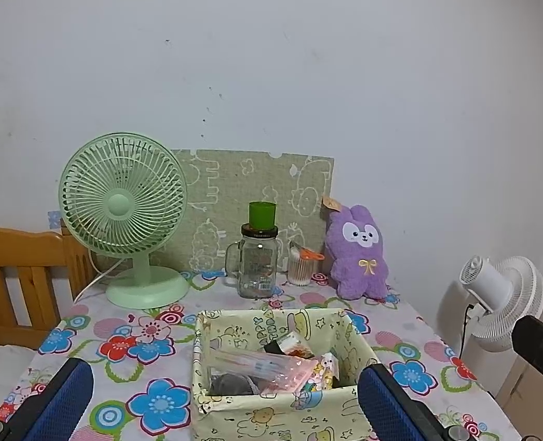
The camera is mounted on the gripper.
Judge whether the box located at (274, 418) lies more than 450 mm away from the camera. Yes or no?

No

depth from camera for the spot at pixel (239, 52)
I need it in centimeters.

Approximately 63.9 cm

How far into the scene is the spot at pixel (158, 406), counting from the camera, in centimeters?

Approximately 31.8 cm

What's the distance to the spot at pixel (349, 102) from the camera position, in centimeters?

Approximately 70.8 cm

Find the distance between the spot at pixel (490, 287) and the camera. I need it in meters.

Approximately 0.694 m

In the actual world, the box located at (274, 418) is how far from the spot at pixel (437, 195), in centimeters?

Approximately 76.5 cm

